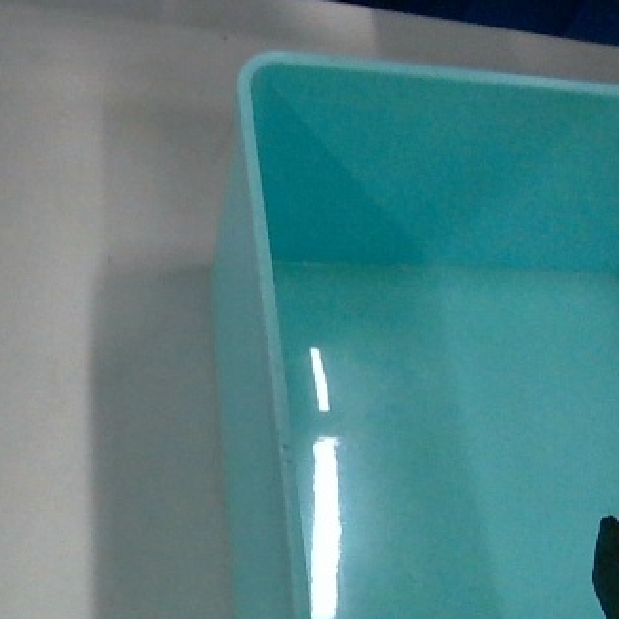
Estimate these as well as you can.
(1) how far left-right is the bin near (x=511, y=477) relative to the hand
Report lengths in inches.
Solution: 3.9 inches to the right
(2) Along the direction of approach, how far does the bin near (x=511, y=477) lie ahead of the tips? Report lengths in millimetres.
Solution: 148 millimetres
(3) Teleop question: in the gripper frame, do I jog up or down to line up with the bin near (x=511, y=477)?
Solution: down
